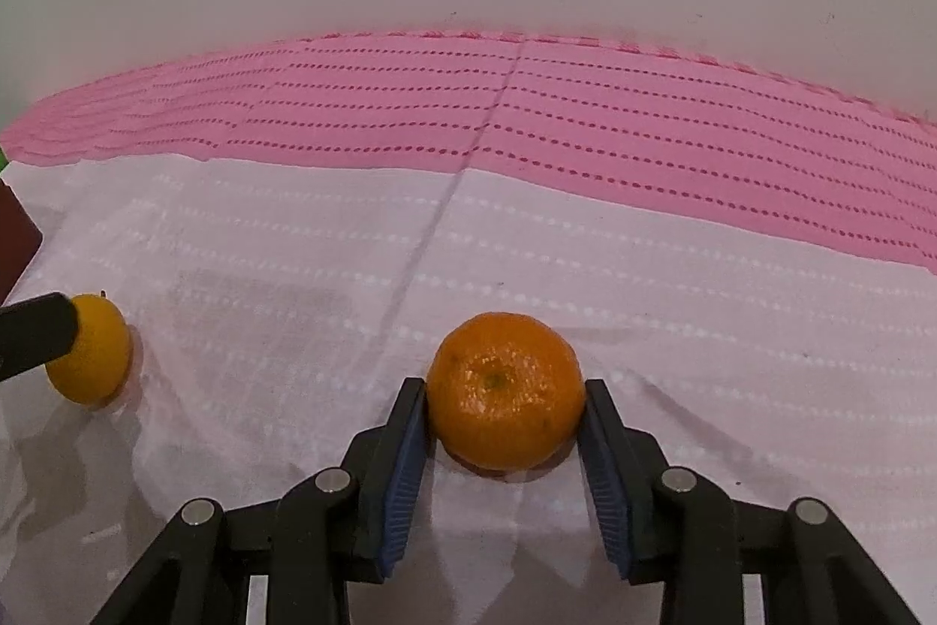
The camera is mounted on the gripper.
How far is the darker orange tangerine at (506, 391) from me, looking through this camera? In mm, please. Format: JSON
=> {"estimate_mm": 112}
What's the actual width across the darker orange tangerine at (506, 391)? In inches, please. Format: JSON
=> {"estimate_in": 1.6}
